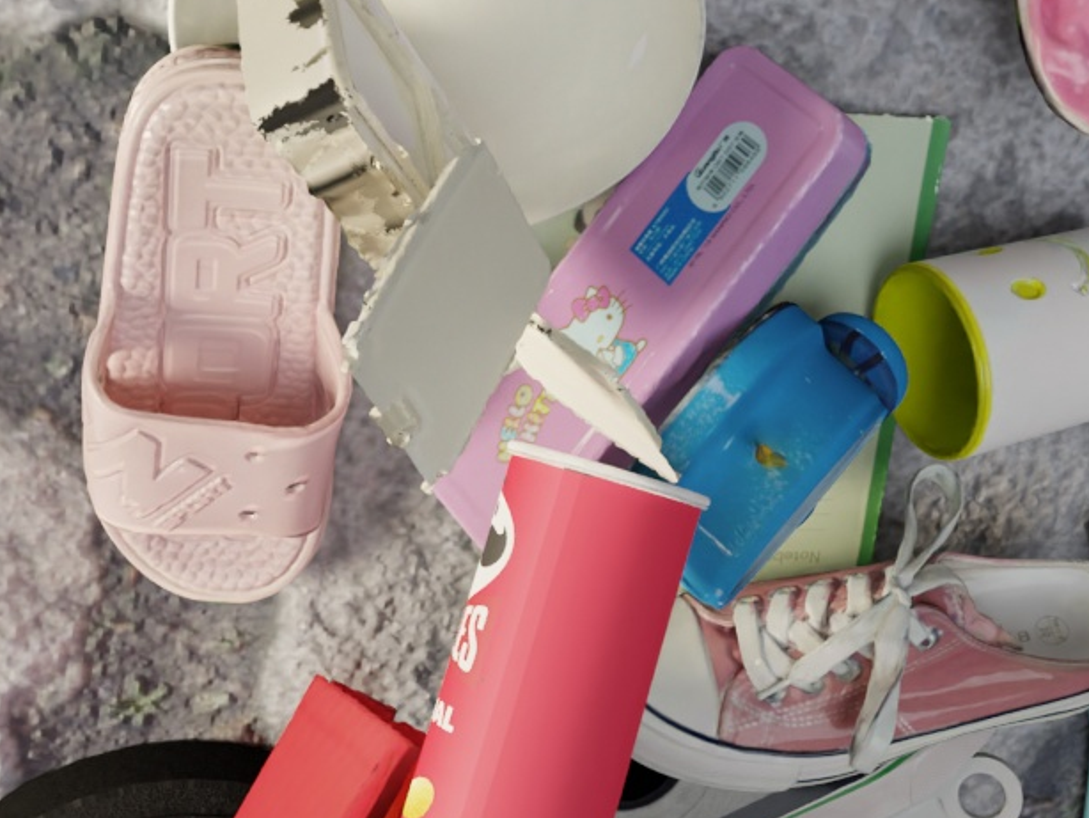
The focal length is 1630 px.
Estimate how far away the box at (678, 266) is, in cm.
63.2
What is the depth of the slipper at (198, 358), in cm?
58.6
